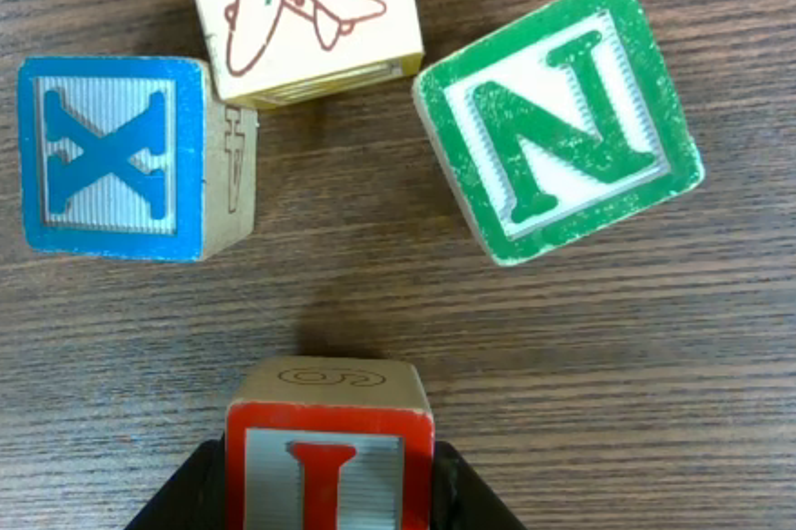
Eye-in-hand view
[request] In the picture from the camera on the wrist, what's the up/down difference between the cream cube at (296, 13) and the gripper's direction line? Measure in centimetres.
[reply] 6.8 cm up
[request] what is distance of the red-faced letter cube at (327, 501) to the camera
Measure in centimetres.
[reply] 8.3 cm
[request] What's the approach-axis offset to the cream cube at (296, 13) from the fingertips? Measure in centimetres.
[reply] 1.4 cm
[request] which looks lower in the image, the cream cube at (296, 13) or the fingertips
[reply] the fingertips
